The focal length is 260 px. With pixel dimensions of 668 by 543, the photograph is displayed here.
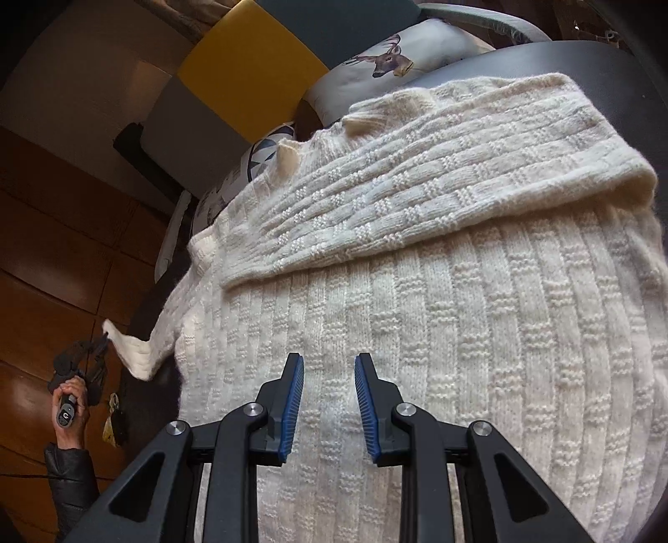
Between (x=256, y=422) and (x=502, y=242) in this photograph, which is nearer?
(x=256, y=422)

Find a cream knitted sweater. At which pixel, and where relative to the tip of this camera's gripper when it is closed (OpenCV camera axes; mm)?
(439, 318), offset (56, -22, -5)

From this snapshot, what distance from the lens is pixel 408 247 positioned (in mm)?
156

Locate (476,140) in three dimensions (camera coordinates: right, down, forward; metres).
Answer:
(0.101, -0.103, 0.133)

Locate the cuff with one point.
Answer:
(134,351)

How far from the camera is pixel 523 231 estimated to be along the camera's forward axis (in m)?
0.108

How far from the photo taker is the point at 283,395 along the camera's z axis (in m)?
0.090

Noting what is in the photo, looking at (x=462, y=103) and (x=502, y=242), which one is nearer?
(x=502, y=242)

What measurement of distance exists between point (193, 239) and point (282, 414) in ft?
1.089

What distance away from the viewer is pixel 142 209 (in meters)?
1.254

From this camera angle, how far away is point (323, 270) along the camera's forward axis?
0.631ft

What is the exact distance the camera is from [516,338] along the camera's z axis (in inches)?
3.74

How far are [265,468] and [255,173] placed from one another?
655 millimetres

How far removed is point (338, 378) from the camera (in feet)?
0.492

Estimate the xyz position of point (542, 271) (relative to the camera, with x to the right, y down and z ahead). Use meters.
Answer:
(0.106, -0.009, 0.095)

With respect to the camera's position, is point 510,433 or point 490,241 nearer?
point 510,433

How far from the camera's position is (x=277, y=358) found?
18.6cm

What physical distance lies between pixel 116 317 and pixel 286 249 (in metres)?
1.294

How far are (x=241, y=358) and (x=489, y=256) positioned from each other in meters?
0.203

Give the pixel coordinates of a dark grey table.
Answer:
(618, 71)
